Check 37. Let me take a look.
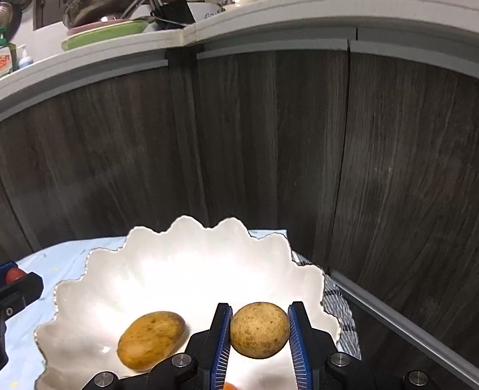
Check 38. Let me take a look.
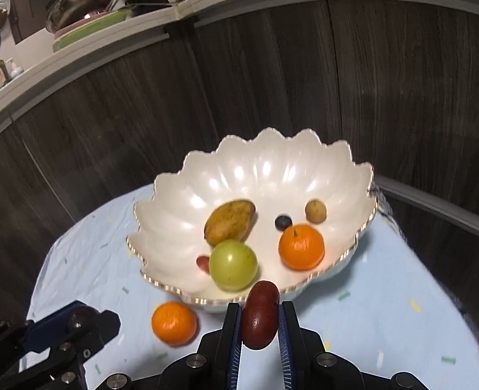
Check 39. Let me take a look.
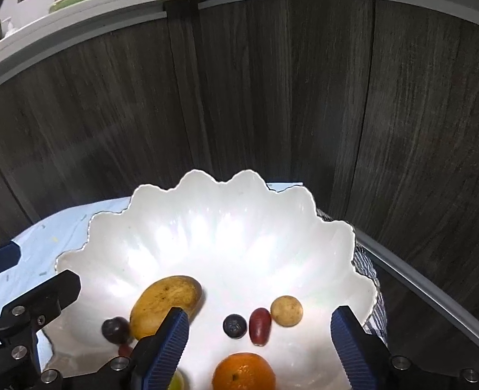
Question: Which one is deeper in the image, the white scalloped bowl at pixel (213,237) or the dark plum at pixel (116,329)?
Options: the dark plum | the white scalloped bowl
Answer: the white scalloped bowl

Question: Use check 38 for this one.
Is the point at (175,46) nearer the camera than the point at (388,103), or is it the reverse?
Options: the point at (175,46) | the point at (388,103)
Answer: the point at (388,103)

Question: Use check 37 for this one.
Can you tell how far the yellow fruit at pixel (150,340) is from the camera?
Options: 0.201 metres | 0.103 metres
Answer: 0.201 metres

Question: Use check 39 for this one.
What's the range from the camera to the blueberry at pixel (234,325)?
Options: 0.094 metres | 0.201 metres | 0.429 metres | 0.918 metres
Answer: 0.201 metres

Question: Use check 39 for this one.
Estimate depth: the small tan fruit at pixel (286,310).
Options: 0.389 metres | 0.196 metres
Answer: 0.196 metres

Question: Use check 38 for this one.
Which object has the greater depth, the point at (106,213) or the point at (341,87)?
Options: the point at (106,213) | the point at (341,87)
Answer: the point at (106,213)

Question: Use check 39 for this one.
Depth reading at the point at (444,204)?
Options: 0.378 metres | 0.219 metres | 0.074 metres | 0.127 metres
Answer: 0.219 metres

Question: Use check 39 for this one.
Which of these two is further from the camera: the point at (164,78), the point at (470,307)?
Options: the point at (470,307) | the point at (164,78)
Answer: the point at (164,78)

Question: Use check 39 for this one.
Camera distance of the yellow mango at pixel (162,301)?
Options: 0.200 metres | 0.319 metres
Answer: 0.200 metres

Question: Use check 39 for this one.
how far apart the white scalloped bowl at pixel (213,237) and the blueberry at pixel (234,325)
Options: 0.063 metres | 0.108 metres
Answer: 0.108 metres

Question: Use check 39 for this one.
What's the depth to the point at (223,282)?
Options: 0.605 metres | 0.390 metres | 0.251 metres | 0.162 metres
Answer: 0.251 metres

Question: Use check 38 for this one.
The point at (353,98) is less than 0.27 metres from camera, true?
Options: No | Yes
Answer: No

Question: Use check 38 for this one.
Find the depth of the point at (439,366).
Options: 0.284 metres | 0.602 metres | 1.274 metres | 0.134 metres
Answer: 0.134 metres

